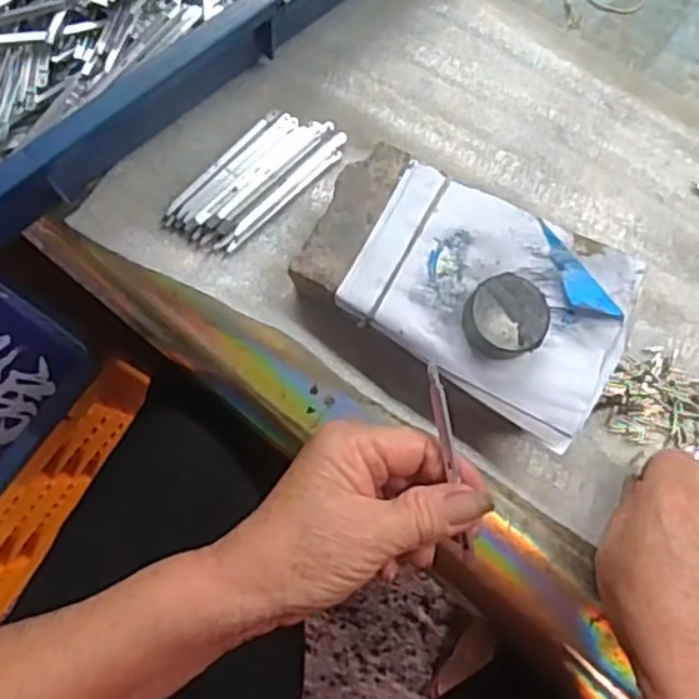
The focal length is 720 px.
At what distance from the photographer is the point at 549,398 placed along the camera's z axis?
365mm

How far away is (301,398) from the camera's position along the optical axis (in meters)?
0.403

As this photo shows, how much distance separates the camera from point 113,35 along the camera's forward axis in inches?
15.37

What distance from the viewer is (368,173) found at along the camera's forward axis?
377mm

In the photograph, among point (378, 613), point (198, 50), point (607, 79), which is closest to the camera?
point (198, 50)

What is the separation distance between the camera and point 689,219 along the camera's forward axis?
42.5cm

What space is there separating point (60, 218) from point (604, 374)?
0.997ft

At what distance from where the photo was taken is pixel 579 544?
39.3 centimetres

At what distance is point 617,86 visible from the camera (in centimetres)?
43.0

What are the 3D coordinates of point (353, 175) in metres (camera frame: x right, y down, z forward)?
(0.002, -0.094, 0.377)

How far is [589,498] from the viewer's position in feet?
1.301

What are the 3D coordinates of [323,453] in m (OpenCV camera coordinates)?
(-0.011, 0.041, 0.312)

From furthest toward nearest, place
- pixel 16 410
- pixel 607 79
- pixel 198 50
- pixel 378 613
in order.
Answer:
1. pixel 378 613
2. pixel 16 410
3. pixel 607 79
4. pixel 198 50

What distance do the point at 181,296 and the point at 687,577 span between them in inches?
11.08

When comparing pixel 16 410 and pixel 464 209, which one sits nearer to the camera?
pixel 464 209

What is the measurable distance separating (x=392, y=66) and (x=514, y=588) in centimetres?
30.0

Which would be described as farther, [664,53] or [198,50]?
[664,53]

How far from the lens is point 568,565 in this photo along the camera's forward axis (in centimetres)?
39.2

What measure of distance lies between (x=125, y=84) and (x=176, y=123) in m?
0.064

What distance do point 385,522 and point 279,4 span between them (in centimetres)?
26.0

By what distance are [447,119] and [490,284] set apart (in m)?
0.123

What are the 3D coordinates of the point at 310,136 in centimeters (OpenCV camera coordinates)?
(-2.3, -12.6, 41.0)

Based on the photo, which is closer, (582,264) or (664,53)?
(582,264)
